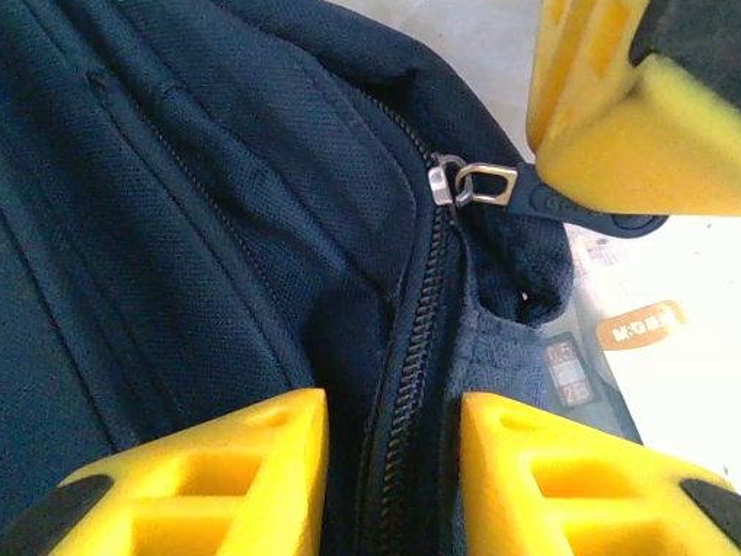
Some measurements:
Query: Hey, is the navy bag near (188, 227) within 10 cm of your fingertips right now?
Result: Yes.
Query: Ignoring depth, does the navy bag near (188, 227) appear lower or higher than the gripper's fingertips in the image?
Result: Higher.
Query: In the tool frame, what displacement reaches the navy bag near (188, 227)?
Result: 3.9 cm left, 2.1 cm up, 2.7 cm forward.
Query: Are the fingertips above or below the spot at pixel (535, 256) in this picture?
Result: Below.
